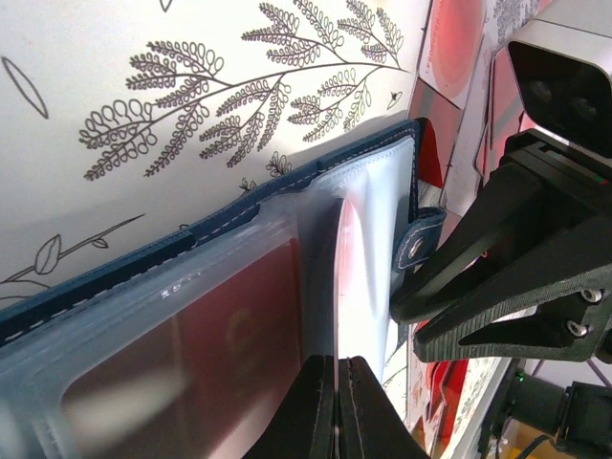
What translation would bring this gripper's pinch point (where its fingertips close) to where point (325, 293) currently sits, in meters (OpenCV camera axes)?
(-0.002, -0.017, 0.020)

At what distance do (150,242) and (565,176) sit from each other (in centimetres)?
15.6

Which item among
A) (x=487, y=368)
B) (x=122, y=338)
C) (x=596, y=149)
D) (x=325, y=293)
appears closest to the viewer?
(x=122, y=338)

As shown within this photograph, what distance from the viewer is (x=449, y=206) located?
20.4 centimetres

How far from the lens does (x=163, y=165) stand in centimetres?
7.8

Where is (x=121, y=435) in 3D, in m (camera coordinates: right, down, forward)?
(-0.033, 0.037, 0.076)

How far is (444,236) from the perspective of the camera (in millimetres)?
207

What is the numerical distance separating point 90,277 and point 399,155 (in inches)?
3.76

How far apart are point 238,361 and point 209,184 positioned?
0.138 feet

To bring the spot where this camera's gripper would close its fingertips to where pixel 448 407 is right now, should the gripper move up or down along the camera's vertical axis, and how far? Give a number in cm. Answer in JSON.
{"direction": "down", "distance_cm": 10.2}

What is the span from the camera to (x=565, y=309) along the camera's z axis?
0.504 feet

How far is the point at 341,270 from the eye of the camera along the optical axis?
11.8cm

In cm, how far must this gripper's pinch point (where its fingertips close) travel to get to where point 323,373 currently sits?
1.5

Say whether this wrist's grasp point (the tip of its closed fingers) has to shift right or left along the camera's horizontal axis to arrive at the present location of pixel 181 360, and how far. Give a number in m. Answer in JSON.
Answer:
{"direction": "left", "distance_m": 0.032}

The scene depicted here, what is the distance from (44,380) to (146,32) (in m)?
0.057

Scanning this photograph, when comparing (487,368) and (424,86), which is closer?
(424,86)

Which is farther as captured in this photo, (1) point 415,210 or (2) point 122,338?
(1) point 415,210

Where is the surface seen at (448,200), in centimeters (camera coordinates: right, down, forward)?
(7.1, -1.5, 20.2)

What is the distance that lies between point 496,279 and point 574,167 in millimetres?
62

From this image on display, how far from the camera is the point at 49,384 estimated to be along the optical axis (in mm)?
64

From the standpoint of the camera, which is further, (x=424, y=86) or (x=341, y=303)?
(x=424, y=86)

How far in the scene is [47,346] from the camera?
6.4 cm

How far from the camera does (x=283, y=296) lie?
0.106 m

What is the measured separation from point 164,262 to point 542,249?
126mm

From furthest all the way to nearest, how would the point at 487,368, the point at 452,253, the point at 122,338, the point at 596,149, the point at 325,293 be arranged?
the point at 487,368 → the point at 452,253 → the point at 596,149 → the point at 325,293 → the point at 122,338

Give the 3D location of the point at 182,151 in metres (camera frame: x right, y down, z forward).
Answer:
(-0.023, -0.015, 0.080)

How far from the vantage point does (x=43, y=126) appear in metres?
0.061
